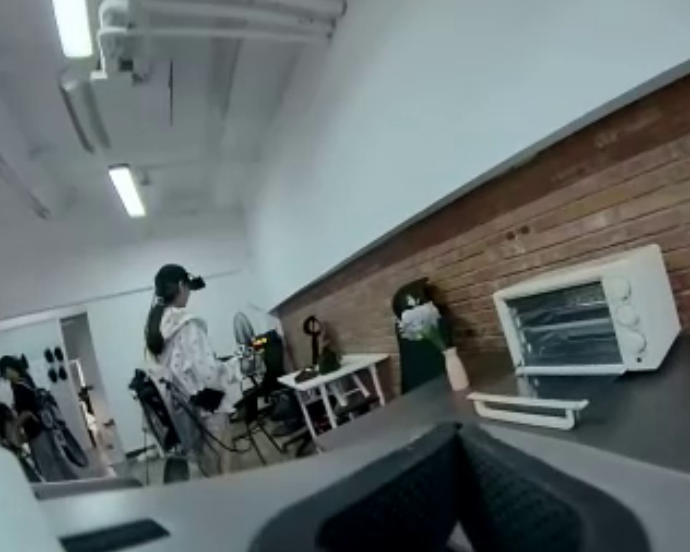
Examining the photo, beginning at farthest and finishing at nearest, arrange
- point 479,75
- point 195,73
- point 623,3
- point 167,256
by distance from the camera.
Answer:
1. point 167,256
2. point 195,73
3. point 479,75
4. point 623,3

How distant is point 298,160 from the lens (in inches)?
104.57

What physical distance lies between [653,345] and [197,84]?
10.866 feet

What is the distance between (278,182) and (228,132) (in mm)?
785

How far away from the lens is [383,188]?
1602mm

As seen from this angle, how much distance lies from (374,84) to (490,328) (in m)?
1.30

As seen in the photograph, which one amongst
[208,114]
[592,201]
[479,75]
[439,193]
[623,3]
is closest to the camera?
[623,3]

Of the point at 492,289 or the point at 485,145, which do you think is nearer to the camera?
the point at 485,145

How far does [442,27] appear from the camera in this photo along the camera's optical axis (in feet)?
3.39

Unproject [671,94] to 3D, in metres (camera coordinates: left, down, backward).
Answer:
(-0.798, -0.486, -0.501)

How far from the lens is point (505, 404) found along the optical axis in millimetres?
655

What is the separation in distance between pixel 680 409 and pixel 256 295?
4841 mm

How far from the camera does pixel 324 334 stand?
10.854 ft

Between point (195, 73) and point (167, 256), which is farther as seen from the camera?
point (167, 256)

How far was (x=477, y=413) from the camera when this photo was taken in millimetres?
749

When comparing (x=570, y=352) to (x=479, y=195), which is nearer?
(x=570, y=352)

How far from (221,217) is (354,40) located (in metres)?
3.79

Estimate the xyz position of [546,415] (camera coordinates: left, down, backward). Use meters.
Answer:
(-0.386, 0.292, -0.548)

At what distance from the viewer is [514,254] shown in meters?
1.11

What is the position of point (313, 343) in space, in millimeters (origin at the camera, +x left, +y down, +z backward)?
(302, 619, -3123)

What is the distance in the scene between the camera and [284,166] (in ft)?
9.85

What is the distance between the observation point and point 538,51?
2.358 feet

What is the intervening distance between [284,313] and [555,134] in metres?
4.18
